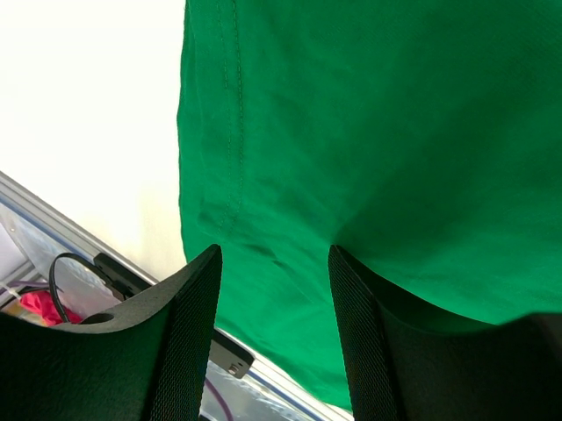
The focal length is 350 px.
* **point (294, 67) depth estimate (inches):** 4.5
* **range to point (91, 172) (inches):** 10.1
* **point (215, 363) depth (inches):** 15.5
